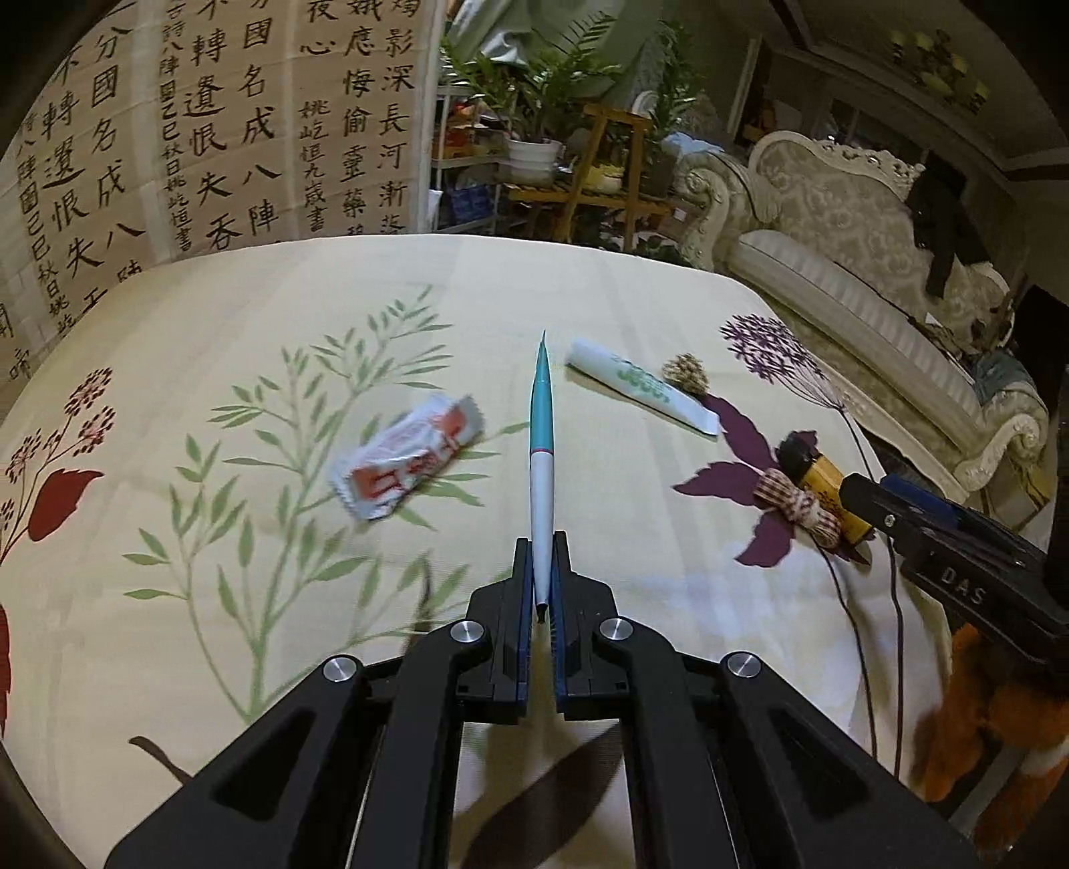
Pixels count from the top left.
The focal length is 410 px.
Question: Edge to edge, how wide is the red-and-white foil wrapper? Write "None" for anything that's not in the picture.
Answer: 2.7 centimetres.

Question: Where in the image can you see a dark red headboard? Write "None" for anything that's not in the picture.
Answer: None

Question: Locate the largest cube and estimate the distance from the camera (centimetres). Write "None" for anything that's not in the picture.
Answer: None

